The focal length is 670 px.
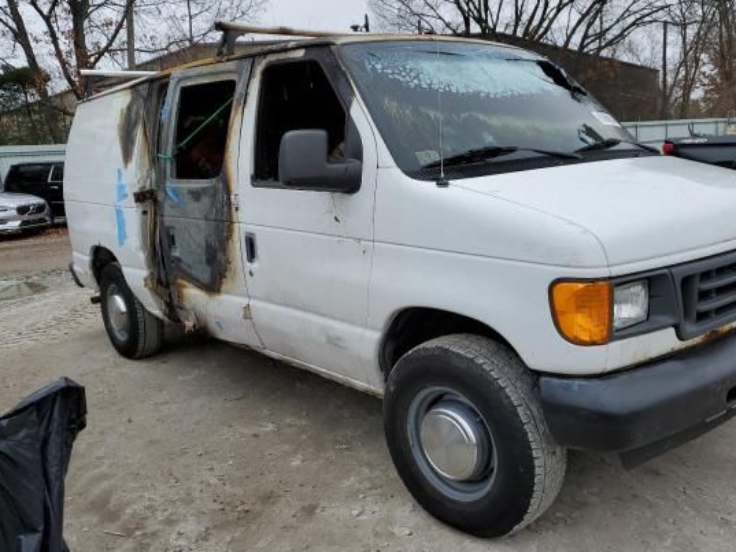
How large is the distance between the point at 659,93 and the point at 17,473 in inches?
1587

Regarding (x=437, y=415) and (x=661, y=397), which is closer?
(x=661, y=397)

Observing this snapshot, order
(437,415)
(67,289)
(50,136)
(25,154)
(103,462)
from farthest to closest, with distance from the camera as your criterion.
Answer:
(50,136), (25,154), (67,289), (103,462), (437,415)

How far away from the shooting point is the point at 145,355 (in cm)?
536

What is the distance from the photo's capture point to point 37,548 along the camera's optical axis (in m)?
1.96

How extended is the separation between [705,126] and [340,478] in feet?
77.3

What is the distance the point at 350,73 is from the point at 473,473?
5.96 feet

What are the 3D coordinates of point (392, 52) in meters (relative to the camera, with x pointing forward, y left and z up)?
(3.26, -0.12, 1.08)

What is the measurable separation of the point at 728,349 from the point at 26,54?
1021 inches

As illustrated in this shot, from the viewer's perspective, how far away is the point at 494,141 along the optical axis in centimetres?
298

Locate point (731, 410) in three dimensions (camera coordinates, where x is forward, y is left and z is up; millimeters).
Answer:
(2589, -1424, -527)

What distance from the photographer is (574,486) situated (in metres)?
3.10

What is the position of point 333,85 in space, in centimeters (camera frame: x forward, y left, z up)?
(309, 16, 87)

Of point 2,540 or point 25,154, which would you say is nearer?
point 2,540

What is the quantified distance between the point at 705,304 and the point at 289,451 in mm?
2238

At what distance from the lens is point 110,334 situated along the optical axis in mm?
5604

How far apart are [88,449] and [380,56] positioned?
106 inches

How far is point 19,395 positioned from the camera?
15.9 feet

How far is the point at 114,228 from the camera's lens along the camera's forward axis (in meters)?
4.92

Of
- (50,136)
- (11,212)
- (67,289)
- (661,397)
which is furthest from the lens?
(50,136)

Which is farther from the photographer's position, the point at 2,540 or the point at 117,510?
the point at 117,510

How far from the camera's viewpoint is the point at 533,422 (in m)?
2.44

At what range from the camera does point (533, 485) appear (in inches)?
96.9
